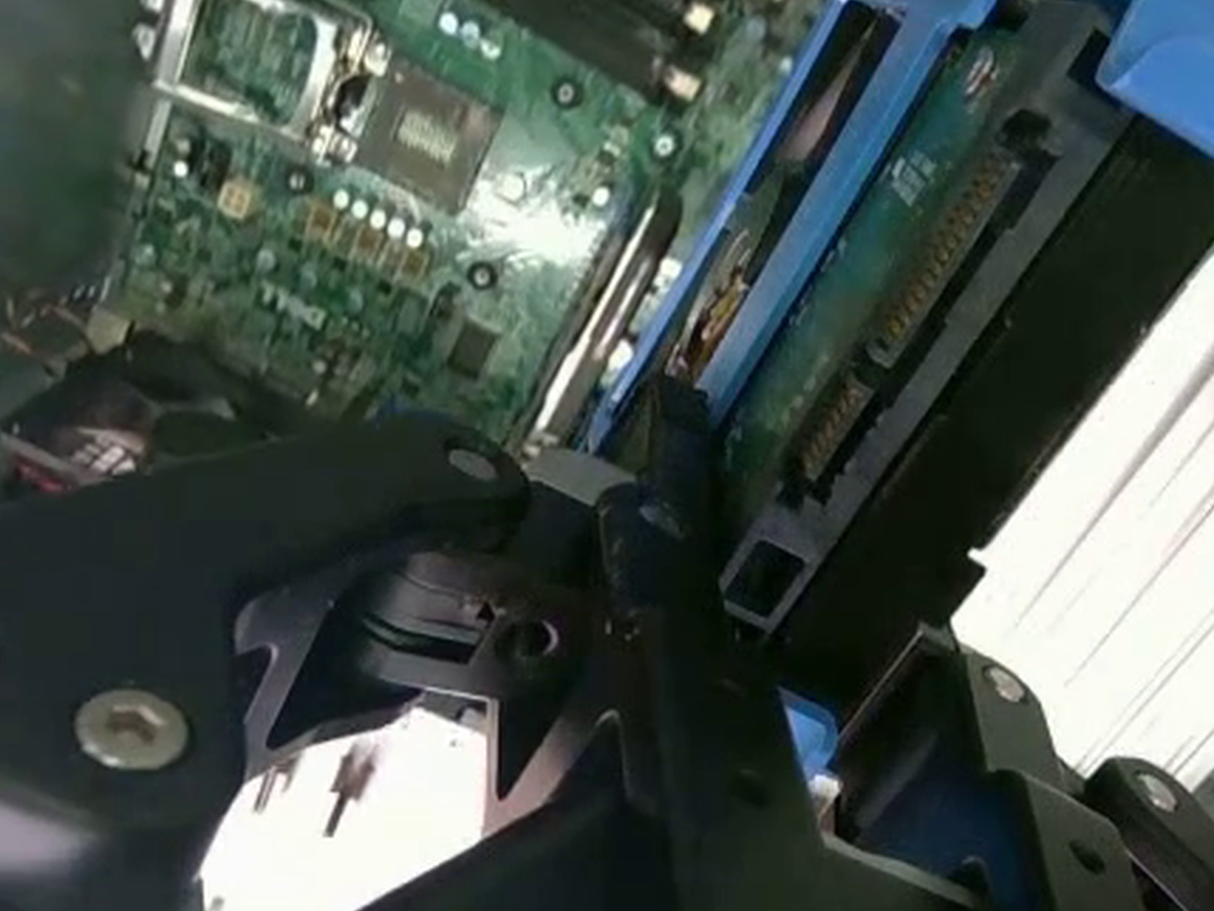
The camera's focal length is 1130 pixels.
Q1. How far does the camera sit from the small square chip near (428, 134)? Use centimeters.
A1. 40.2

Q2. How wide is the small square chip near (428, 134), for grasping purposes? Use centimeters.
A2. 4.2

